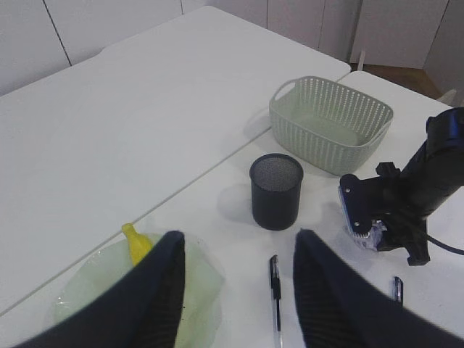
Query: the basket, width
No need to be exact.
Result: 21 cm, roughly.
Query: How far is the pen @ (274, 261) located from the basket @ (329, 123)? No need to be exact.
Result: roughly 35 cm
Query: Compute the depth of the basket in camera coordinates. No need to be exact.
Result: It's roughly 76 cm from the lens.
